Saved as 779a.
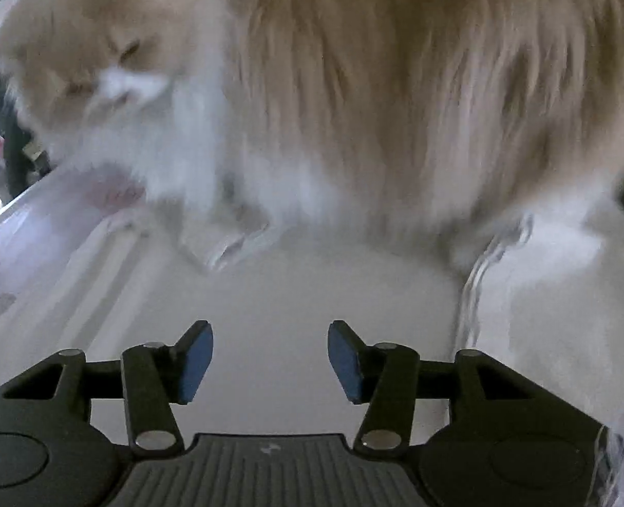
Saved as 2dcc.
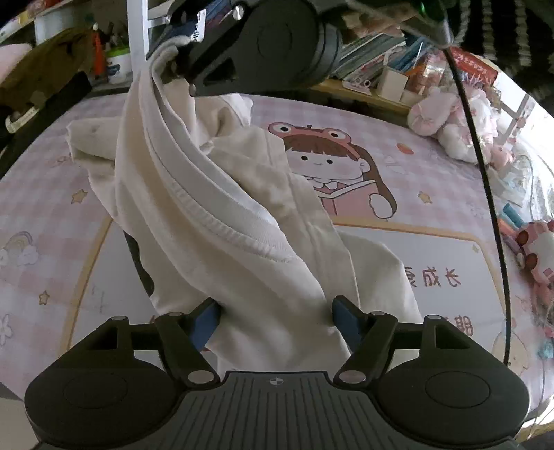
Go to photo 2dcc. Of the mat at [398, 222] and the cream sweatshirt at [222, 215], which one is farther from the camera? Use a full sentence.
Ranking the cream sweatshirt at [222, 215] and the mat at [398, 222] by depth, the farther comes out as the mat.
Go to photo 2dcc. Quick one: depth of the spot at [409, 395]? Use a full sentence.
The depth at the spot at [409, 395] is 47 mm.
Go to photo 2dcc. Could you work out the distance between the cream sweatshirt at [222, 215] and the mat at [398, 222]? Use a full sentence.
The segment joining the cream sweatshirt at [222, 215] and the mat at [398, 222] has a length of 259 mm.
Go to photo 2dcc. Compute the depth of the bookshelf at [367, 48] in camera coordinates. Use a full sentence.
The camera sees the bookshelf at [367, 48] at a depth of 409 mm.
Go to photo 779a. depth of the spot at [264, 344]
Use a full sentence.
The spot at [264, 344] has a depth from the camera of 238 mm.
